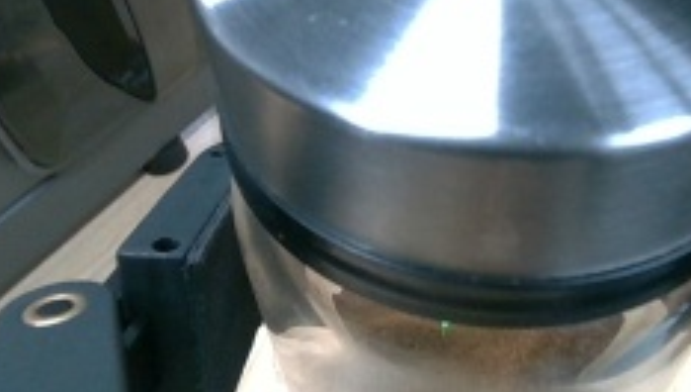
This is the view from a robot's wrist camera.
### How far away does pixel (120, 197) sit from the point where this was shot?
23.1 centimeters.

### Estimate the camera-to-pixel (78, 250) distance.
21.5 centimeters.

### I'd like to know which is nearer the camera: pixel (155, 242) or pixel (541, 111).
Pixel (541, 111).

